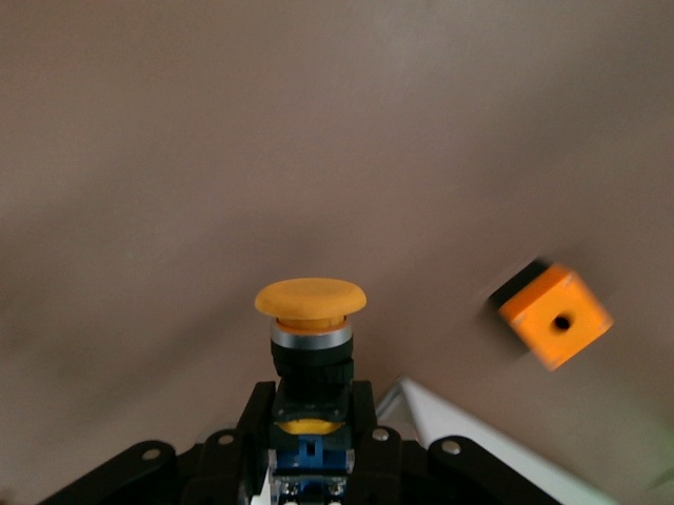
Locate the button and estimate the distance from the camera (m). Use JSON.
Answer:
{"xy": [310, 299], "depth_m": 0.140}

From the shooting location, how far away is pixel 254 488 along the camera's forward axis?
0.405 ft

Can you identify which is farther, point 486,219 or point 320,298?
point 486,219

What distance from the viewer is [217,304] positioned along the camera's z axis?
45.7cm

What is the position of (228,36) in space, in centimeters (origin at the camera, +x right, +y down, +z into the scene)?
(-10.6, -20.7, 38.5)

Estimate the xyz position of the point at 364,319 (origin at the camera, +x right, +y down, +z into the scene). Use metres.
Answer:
(0.029, 0.075, 0.467)

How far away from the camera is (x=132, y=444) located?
19.70 inches

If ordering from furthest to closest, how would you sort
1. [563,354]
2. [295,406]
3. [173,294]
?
[173,294] → [563,354] → [295,406]

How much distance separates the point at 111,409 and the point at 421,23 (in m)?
0.549

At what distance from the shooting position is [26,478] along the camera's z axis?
0.509 m

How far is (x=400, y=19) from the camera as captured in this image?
385mm

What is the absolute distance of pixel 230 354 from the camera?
474 millimetres

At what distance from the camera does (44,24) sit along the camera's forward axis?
378 mm

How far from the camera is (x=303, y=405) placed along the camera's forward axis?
5.37 inches

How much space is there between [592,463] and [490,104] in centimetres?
48.0

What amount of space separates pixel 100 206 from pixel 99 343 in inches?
6.27

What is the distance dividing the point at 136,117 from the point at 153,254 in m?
0.141

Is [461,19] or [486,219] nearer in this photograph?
[461,19]
